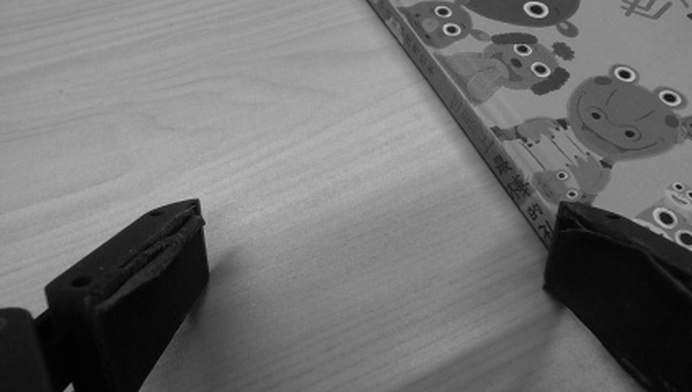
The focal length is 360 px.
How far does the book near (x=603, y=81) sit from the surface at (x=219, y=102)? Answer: My estimate is 14 cm.
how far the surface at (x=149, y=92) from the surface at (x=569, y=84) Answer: Best guess: 15 cm.
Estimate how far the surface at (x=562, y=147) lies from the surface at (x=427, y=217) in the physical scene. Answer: Best guess: 5 cm.
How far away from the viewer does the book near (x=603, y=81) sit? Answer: Close to 12 cm.
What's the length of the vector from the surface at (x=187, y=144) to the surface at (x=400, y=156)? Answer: I'd say 7 cm.
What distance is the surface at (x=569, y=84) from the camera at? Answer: I'd estimate 12 cm.
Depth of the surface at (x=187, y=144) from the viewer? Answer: 12 cm from the camera.
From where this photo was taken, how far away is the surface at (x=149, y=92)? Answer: The surface at (x=149, y=92) sits about 13 cm away.
